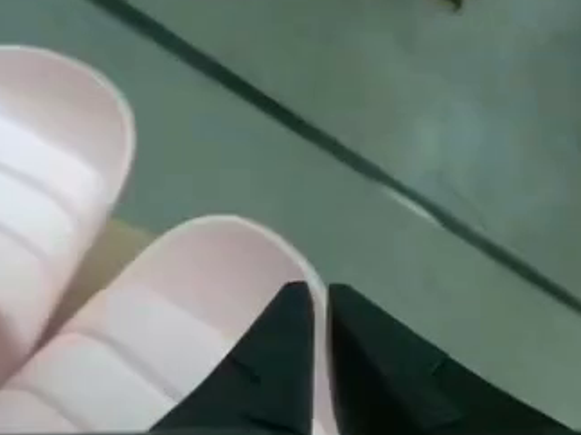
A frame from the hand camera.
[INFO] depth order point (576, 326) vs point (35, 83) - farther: Point (576, 326).
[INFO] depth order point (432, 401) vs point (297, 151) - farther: Point (297, 151).
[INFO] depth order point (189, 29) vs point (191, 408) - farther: Point (189, 29).
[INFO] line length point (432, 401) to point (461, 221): 7 ft.
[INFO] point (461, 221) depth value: 7 ft.
